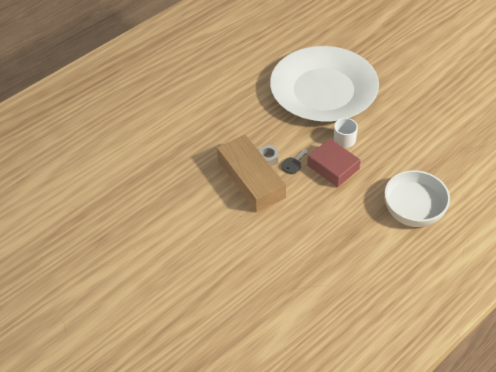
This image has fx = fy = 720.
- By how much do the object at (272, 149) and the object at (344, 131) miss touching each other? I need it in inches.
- 3 inches
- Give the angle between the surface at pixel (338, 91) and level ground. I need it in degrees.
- 0 degrees
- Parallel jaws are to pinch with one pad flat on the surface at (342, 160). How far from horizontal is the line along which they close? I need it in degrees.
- 90 degrees
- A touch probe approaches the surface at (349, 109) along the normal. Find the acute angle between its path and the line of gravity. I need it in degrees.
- 23 degrees
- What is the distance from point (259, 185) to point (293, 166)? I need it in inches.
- 3 inches
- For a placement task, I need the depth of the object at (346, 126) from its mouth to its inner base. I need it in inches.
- 1 inch
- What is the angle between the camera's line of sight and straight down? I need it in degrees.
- 38 degrees
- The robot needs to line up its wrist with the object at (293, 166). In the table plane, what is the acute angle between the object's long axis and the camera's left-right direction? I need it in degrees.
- 50 degrees
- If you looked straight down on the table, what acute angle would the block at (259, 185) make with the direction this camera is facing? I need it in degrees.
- 28 degrees
